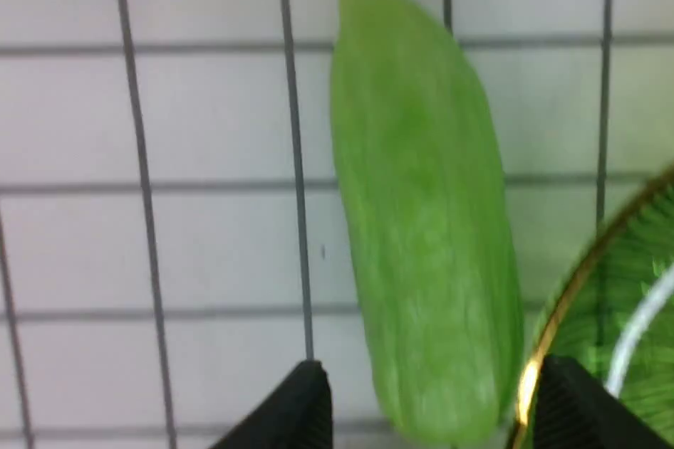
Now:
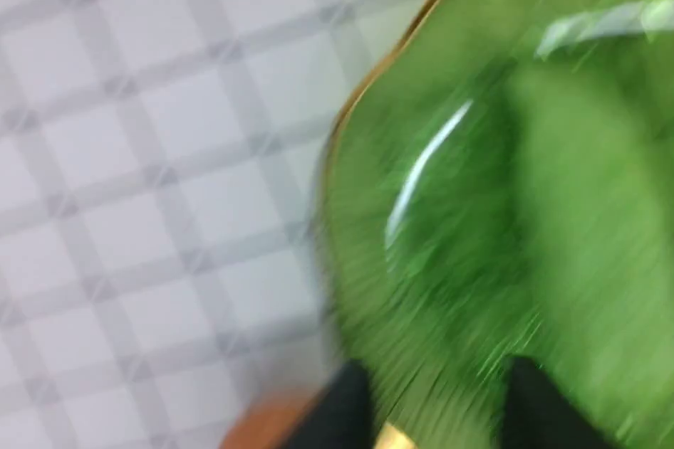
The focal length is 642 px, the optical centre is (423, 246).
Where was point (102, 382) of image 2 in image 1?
[127, 424]
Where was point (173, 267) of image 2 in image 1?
[271, 309]
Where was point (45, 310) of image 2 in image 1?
[72, 319]
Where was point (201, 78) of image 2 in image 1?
hidden
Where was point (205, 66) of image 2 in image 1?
hidden
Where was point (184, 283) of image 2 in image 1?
[279, 331]
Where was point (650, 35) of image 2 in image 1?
out of view
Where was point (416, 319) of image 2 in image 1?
out of view
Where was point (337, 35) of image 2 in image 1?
[575, 94]
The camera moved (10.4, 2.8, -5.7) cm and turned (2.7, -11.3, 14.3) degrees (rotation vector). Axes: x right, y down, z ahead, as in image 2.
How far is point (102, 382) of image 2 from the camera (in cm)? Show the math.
Same point in image 1: (127, 424)
Lens distortion: small
Without the rotation = (127, 424) rotated by (-2.7, 11.3, -14.3) degrees = (318, 495)
Shift in x = 318 - 102 = 216 px
Pixels from centre = 318 - 423 = -105 px
Depth = (focal length * move right - pixels from centre * move ahead) / shift = (642 * 10.4 - (-105) * (-5.7)) / 216 = (6676.8 - 598.5) / 216 = 6078.3 / 216 = 28.1 cm
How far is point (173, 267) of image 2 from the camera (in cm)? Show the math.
Same point in image 1: (271, 309)
Lens distortion: small
Without the rotation = (271, 309) rotated by (-2.7, 11.3, -14.3) degrees = (422, 357)
Shift in x = 422 - 173 = 249 px
Pixels from centre = 422 - 423 = -1 px
Depth = (focal length * move right - pixels from centre * move ahead) / shift = (642 * 10.4 - (-1) * (-5.7)) / 249 = (6676.8 - 5.7) / 249 = 6671.1 / 249 = 26.8 cm
